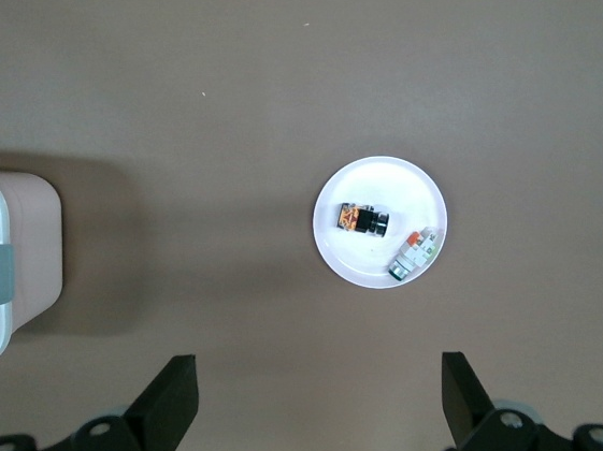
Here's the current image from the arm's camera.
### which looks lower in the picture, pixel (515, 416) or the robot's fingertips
In the picture, pixel (515, 416) appears lower than the robot's fingertips.

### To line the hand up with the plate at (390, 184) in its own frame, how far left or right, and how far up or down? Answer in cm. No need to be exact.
It's 8 centimeters right and 5 centimeters up in the gripper's frame.

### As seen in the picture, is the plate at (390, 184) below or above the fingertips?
The plate at (390, 184) appears above the fingertips in the picture.

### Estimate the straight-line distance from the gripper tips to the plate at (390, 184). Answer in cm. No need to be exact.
Looks like 43 centimeters.

